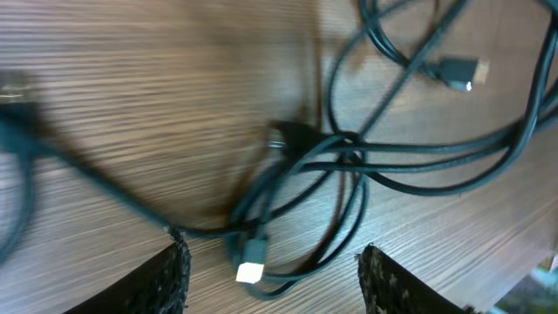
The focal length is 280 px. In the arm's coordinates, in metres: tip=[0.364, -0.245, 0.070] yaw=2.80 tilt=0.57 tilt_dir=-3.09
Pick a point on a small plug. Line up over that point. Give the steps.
Small plug: at (250, 269)
Where the gripper would land: (206, 186)
Gap right in the image ≈ 0.021 m
Gap up in the image ≈ -0.052 m
Image right, in the arm's axes = (cos(yaw), sin(yaw)) = (cos(2.80), sin(2.80)) = (-0.942, 0.335)
Image up, in the arm's axes = (-sin(yaw), cos(yaw)) = (-0.335, -0.942)
Move = gap right × image right + gap up × image up = 0.021 × (-0.942, 0.335) + (-0.052) × (-0.335, -0.942) = (-0.002, 0.056) m
Goal = tip + move = (0.364, -0.245) + (-0.002, 0.056) = (0.362, -0.189) m
Distance to move = √((-0.002)² + 0.056²) = 0.056 m
Lined up to begin with (within 0.02 m)? 0.056 ≥ 0.02, so no
